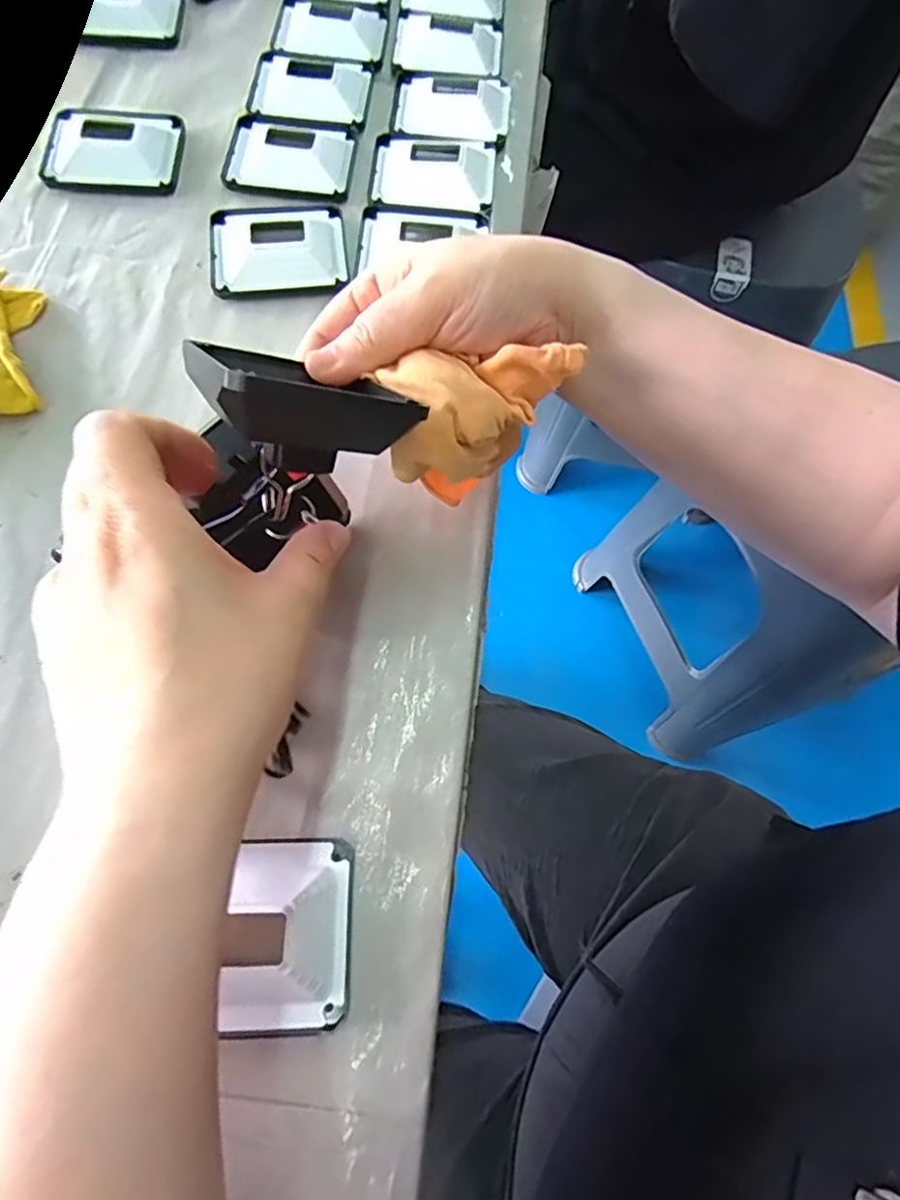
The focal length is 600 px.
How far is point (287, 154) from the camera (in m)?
0.385
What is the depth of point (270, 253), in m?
0.352
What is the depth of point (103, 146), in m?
0.373
